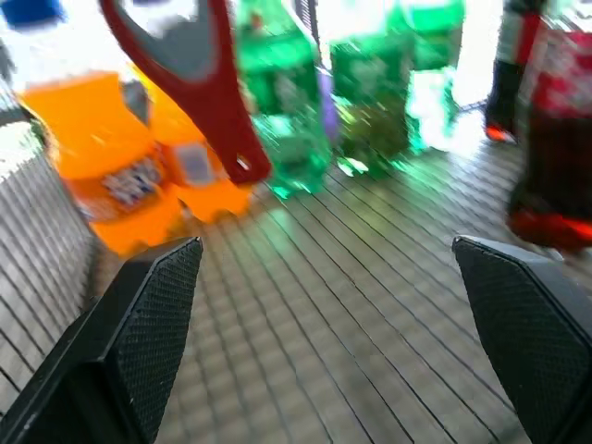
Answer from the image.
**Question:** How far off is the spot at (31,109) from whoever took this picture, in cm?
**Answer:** 19.6 centimeters

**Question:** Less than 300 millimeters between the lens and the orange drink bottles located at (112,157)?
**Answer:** yes

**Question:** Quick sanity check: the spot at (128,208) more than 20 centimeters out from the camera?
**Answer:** yes

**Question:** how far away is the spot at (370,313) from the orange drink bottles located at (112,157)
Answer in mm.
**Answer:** 173 millimeters

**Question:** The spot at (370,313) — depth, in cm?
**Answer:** 18.2 centimeters

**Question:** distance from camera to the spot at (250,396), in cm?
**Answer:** 15.4 centimeters

